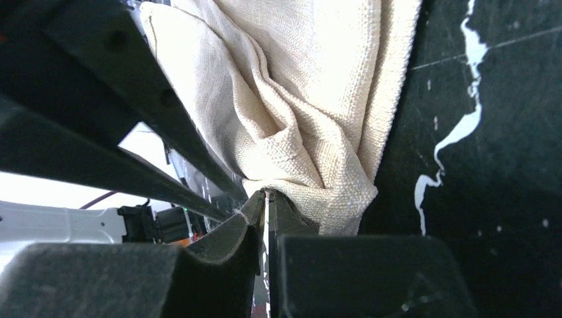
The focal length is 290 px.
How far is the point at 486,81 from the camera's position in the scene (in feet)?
0.191

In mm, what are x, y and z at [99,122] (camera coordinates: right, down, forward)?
(-74, -16, 116)

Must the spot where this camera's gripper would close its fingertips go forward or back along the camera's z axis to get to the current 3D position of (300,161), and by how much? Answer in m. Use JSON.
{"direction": "back", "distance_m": 0.045}

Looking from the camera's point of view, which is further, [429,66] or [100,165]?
[100,165]

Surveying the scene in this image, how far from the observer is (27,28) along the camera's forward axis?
0.080m

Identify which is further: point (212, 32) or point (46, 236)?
point (46, 236)

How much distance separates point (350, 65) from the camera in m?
0.080

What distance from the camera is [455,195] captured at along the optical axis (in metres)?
0.069

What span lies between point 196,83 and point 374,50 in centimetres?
12.9

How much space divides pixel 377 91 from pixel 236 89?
6.8cm

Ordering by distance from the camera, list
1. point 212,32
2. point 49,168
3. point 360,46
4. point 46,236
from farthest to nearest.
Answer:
1. point 46,236
2. point 212,32
3. point 49,168
4. point 360,46

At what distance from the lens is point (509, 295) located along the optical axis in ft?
0.206

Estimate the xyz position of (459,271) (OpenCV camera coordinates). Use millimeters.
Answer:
(20, 12, 32)

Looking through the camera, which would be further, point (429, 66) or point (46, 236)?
point (46, 236)

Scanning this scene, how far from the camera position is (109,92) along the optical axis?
112 millimetres

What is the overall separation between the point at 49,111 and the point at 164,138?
0.043 metres

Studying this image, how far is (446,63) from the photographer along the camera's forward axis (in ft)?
0.212

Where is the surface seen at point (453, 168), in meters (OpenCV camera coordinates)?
(0.041, 0.002, 0.068)

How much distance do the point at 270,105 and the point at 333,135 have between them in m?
0.035

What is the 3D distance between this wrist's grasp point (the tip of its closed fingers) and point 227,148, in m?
0.037

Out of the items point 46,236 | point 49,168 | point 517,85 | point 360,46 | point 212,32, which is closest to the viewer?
point 517,85

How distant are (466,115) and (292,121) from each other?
54 mm

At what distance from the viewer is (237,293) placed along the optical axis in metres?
0.072

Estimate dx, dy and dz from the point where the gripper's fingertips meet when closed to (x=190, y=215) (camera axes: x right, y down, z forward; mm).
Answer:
(-157, 80, 370)

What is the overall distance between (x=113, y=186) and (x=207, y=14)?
110 millimetres

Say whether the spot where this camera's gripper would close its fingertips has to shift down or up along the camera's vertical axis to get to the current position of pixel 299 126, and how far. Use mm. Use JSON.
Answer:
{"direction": "up", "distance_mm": 31}

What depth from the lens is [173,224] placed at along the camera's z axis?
1.648ft
